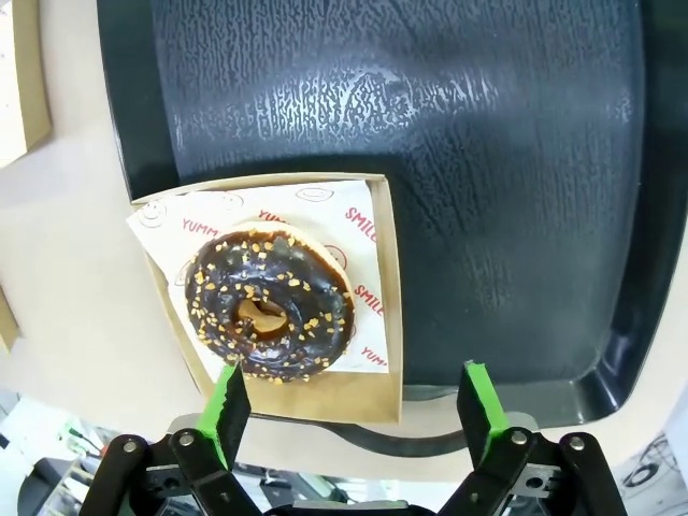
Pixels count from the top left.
how much deeper in the frame is pixel (289, 383) than the tray at (431, 140)
[inches] Depth difference is 2.3 in.
how much deeper in the frame is pixel (447, 304) than pixel (576, 462)
[inches] Depth difference is 5.3 in.
how much deeper in the frame is pixel (139, 395) than pixel (528, 48)
[inches] Depth difference is 6.9 in.
what is distance of pixel (414, 346) to the camera
[inches] Looks like 9.0 in.
